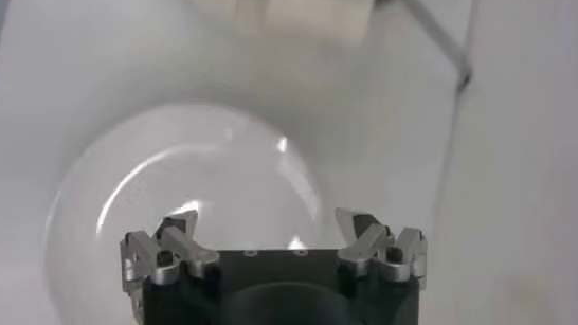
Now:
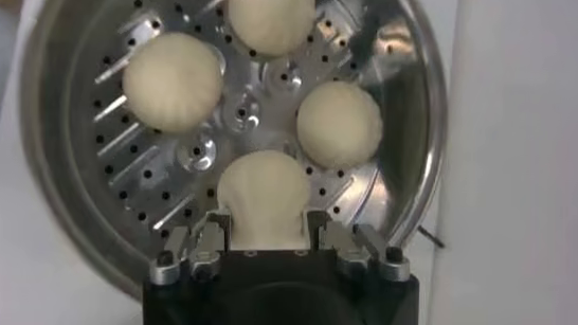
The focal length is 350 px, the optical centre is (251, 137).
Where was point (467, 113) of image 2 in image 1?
out of view
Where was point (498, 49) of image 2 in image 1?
out of view
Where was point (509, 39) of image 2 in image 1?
out of view
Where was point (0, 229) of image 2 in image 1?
out of view
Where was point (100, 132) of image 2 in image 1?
out of view
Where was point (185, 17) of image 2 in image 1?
out of view
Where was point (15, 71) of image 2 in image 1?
out of view
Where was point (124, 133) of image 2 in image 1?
out of view
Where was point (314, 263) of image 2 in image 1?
on the gripper
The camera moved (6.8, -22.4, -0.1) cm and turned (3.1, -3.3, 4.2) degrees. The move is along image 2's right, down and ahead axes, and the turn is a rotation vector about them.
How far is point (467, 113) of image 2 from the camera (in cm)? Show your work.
In image 1: out of view, so can't triangulate
Estimated depth ≈ 52.1 cm
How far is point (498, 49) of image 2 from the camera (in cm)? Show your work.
In image 1: out of view, so can't triangulate
Estimated depth ≈ 50.0 cm
